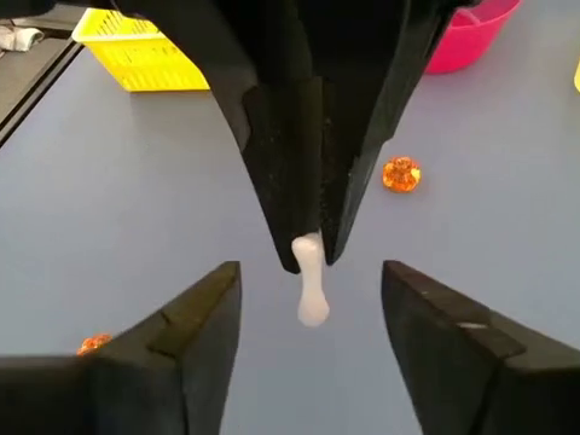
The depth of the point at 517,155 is 26 centimetres.
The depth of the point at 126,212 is 25 centimetres.
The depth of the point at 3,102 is 148 centimetres.
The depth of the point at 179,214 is 25 centimetres.
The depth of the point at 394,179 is 25 centimetres.
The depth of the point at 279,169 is 9 centimetres.
